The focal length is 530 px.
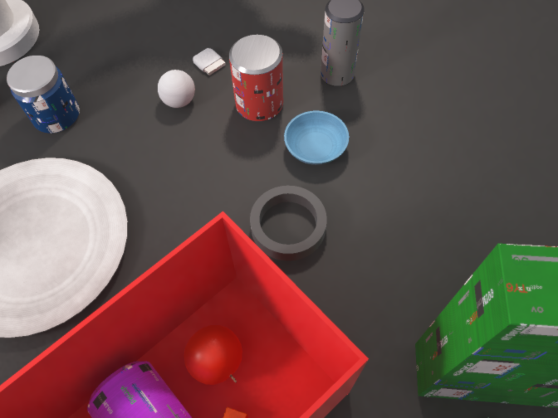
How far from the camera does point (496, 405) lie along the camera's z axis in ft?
1.98

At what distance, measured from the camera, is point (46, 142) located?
793 mm

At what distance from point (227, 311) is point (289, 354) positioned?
0.09 metres

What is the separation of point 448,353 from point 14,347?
0.51 metres

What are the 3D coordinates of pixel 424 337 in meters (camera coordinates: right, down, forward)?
(0.161, 0.143, 0.592)

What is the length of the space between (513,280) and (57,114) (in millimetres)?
657

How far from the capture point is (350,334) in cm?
64.5

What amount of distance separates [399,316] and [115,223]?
391mm

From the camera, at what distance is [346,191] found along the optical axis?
74.0 centimetres

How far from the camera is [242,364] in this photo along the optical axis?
24.65 inches

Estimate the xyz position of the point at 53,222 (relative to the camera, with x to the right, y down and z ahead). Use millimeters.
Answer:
(-315, 19, 721)

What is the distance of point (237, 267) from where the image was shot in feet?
2.08

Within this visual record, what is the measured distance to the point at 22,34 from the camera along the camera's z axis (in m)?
0.86

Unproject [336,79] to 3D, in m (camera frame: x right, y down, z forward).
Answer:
(0.088, -0.199, 0.813)

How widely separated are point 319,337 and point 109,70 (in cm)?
58.2

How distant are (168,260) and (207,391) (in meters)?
0.19

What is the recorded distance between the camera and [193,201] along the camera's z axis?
73.8cm

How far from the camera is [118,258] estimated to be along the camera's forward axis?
68.0 centimetres
